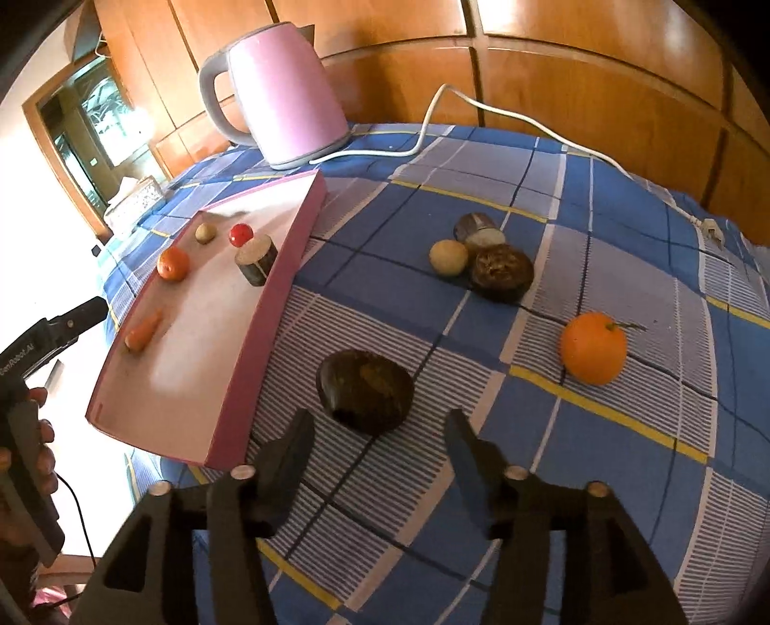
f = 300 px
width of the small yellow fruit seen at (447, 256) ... 0.026 metres
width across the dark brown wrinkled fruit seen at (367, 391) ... 0.045 metres
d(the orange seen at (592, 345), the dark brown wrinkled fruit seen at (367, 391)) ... 0.114 metres
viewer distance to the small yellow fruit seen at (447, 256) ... 0.186 metres
